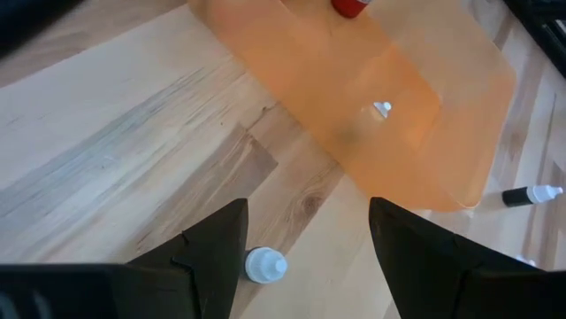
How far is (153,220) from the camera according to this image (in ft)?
0.516

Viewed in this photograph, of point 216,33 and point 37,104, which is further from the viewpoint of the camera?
point 216,33

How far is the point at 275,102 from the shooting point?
0.217m

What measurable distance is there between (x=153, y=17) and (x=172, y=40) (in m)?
0.020

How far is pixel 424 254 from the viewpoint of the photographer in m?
0.070

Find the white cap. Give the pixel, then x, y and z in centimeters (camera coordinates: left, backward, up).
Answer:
(263, 265), at (1.0, -13.7, -4.9)

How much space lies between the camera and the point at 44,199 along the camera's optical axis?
0.138m

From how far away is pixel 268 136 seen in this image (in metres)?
0.206

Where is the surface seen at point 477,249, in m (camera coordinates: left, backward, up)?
(-0.044, -0.065, -0.020)

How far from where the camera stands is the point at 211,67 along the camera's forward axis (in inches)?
7.92

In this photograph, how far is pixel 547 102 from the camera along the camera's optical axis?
45.7 cm

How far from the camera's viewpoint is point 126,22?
0.599 ft

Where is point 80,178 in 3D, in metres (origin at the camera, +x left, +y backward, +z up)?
(0.106, -0.148, -0.008)

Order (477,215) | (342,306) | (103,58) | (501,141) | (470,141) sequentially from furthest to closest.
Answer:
(501,141)
(477,215)
(470,141)
(342,306)
(103,58)

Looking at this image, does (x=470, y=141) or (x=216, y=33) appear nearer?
(x=216, y=33)

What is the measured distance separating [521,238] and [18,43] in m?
0.458

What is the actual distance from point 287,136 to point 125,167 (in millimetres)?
108

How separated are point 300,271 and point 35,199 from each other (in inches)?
5.88
